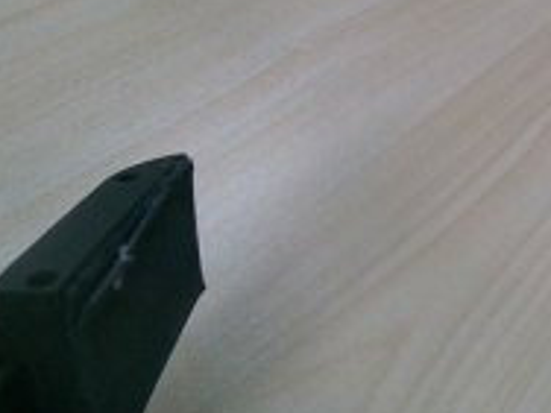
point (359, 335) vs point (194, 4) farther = point (194, 4)
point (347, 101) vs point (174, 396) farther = point (347, 101)
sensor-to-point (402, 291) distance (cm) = 16
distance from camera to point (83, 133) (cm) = 16
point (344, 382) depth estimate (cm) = 15
